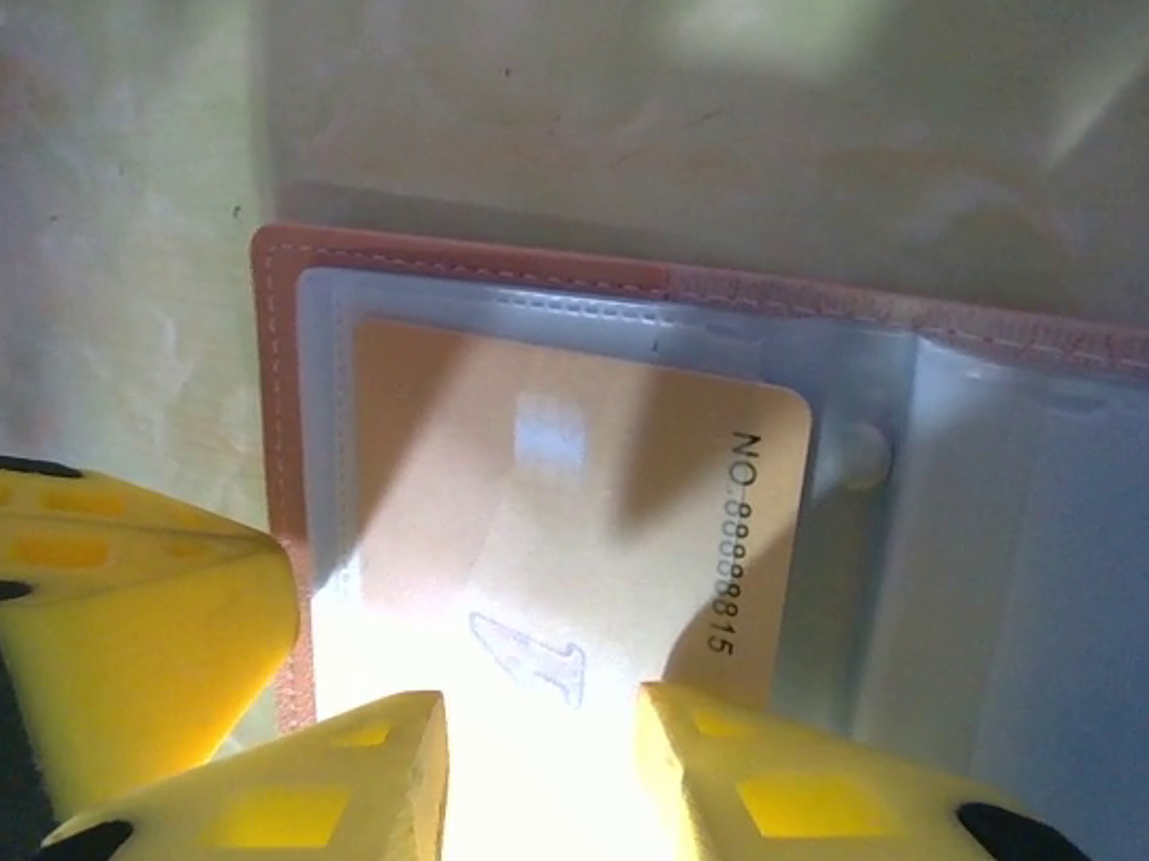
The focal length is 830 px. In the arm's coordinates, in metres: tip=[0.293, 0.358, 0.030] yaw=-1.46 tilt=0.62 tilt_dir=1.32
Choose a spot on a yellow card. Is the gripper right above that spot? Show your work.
Yellow card: pixel (565, 484)
Spot straight below the gripper: (581, 692)
Error right in the picture ≈ -0.001 m
Error up in the picture ≈ 0.026 m
Picture right, in the arm's axes = (cos(yaw), sin(yaw)) = (cos(-1.46), sin(-1.46)) = (0.111, -0.994)
Picture up, in the arm's axes = (-sin(yaw), cos(yaw)) = (0.994, 0.111)
Move = error right * picture right + error up * picture up = -0.001 * (0.111, -0.994) + 0.026 * (0.994, 0.111) = (0.026, 0.004) m
Goal = tip + move = (0.293, 0.358) + (0.026, 0.004) = (0.319, 0.362) m
Distance to move = sqrt(0.026^2 + 0.004^2) = 0.026 m
Lined up (within 0.02 m)? 0.026 >= 0.02, so no
